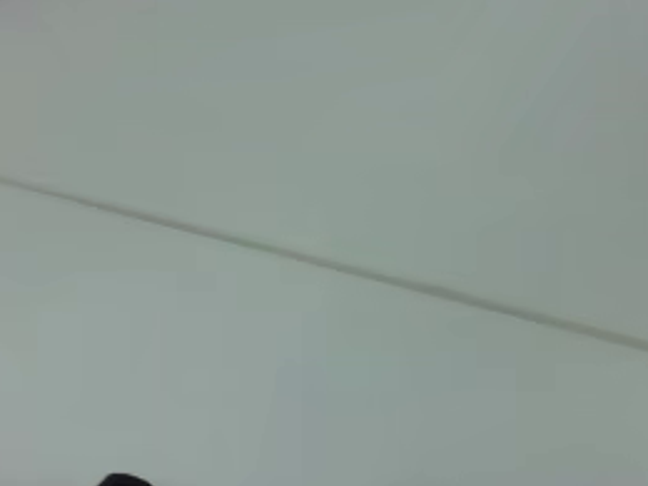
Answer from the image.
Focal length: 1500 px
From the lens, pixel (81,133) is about 64.0 cm away.
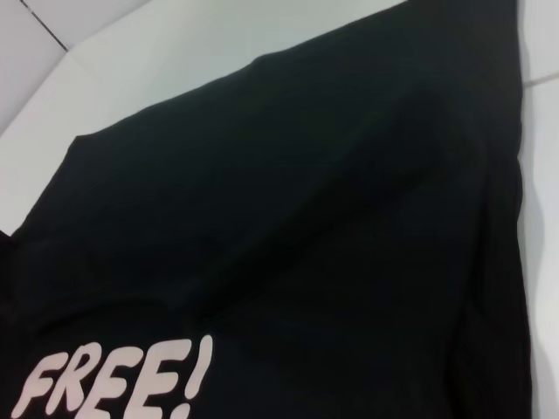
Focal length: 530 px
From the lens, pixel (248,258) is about 33.9 cm away.
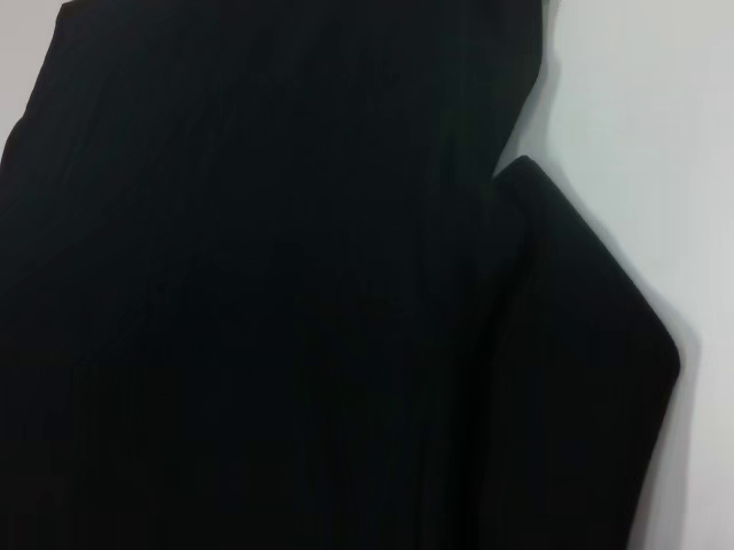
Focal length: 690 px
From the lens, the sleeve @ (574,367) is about 23.2 cm away.
